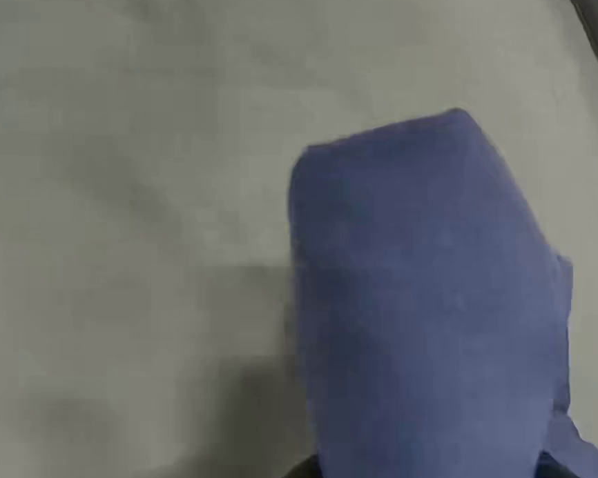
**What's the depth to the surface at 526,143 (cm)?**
32.1

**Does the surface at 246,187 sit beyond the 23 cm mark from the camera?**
no

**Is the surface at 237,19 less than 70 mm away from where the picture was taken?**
no

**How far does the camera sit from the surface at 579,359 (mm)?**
271

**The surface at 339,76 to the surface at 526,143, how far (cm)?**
22.1

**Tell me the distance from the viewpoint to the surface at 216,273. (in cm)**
14.6

